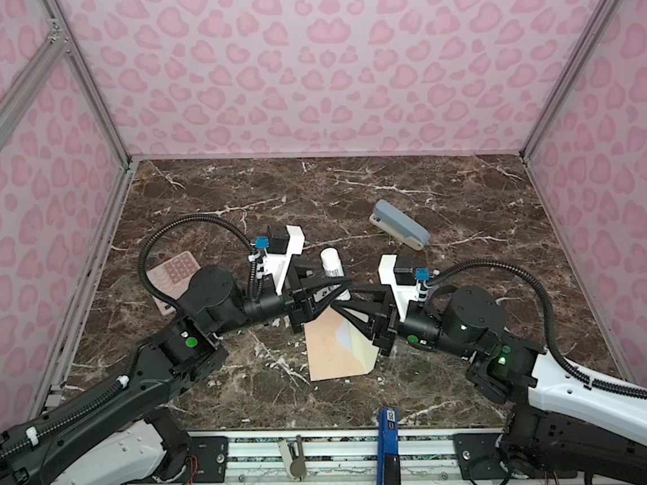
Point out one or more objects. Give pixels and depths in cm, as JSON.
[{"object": "blue grey stapler", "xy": [389, 219], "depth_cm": 102.6}]
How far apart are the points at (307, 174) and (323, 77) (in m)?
0.27
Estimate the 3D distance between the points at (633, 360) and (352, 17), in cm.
95.8
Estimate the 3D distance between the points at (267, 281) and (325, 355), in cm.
36.4
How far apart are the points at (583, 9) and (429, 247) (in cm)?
63.3
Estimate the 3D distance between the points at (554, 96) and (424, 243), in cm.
51.8
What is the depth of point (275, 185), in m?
1.17
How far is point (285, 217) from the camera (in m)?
1.10
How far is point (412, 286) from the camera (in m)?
0.56
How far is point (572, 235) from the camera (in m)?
1.09
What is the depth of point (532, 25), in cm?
97.5
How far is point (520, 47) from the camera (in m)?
1.01
